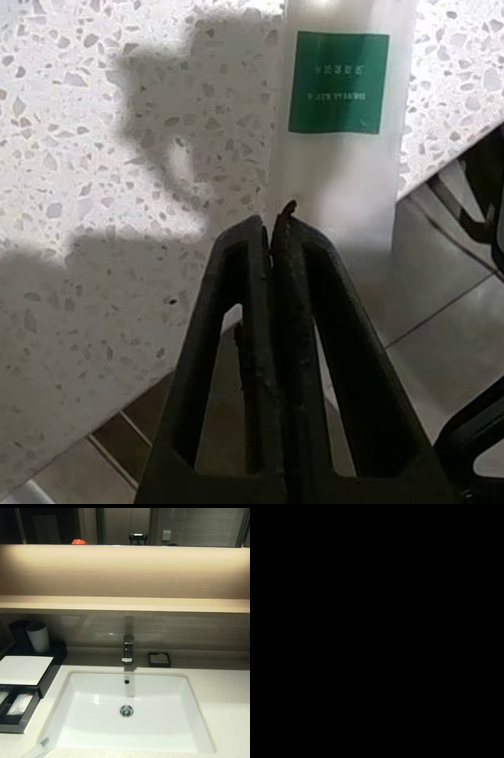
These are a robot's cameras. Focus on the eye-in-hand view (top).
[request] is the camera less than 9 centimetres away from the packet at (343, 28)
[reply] no
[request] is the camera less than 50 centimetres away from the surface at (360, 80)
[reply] yes
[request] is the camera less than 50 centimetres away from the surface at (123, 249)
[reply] yes
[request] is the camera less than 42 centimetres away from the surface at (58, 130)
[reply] yes
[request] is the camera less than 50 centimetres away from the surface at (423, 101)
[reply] yes
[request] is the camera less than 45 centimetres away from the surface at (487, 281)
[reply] no
